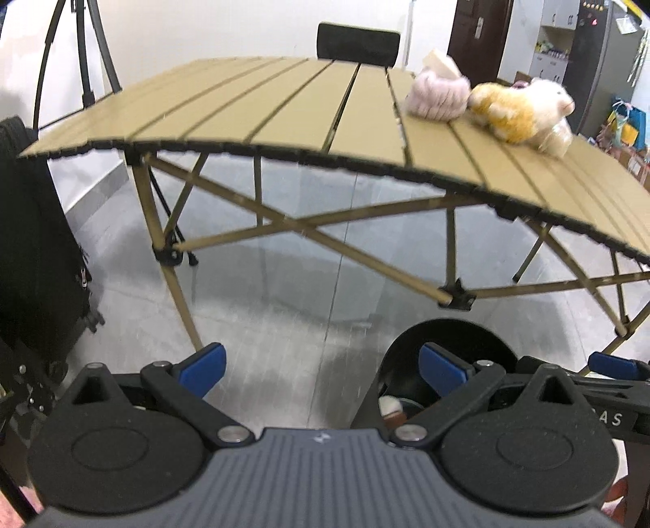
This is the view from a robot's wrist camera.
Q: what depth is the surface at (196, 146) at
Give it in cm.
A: ~20.9 cm
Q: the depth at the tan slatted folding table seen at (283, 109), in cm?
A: ~26.3 cm
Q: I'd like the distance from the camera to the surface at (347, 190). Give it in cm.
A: ~109.7 cm
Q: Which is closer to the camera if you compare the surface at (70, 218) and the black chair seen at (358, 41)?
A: The surface at (70, 218)
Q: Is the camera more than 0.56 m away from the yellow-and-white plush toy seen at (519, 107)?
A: No
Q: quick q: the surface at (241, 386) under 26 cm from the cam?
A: No
